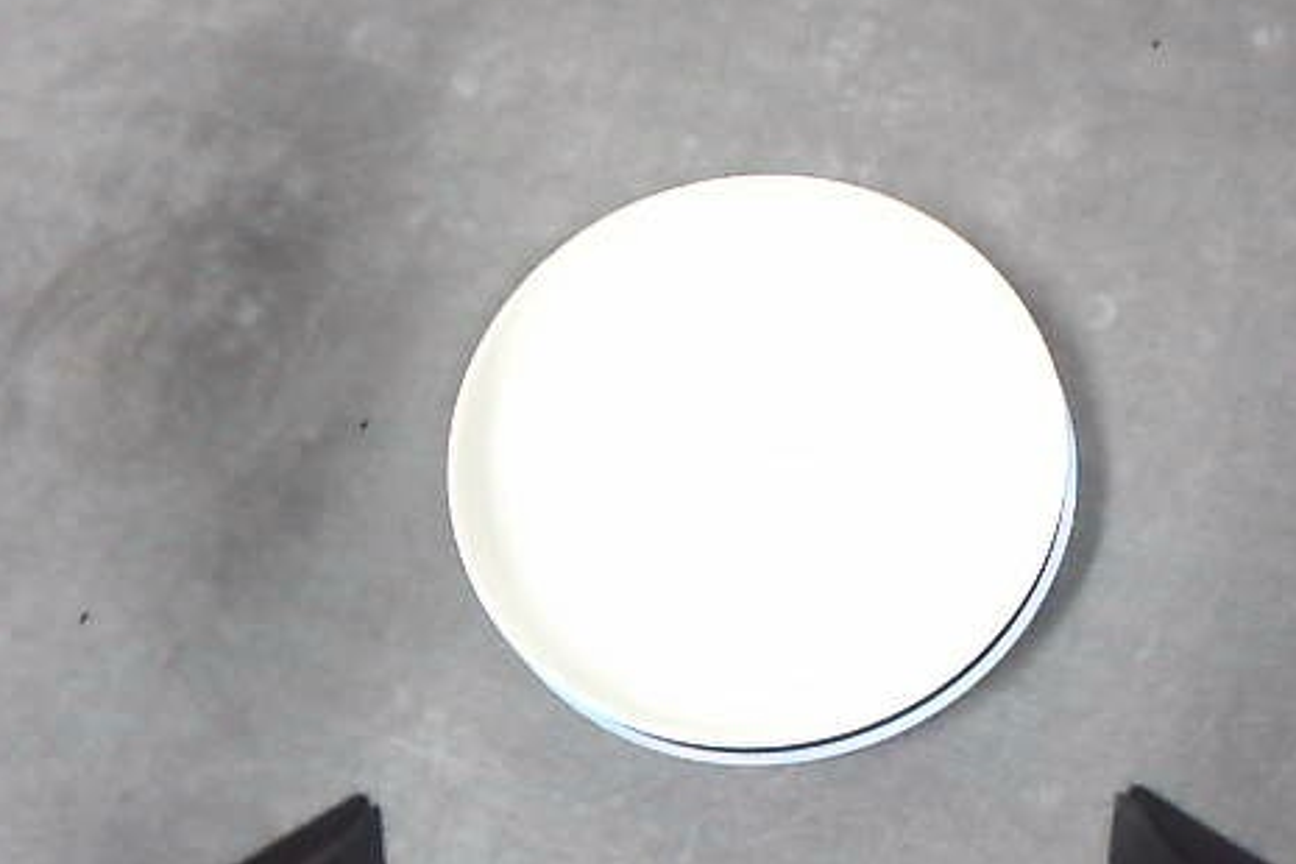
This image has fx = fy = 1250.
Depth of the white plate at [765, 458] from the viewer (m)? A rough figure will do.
Approx. 0.44 meters.
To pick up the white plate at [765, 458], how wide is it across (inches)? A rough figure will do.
Approx. 8 inches.
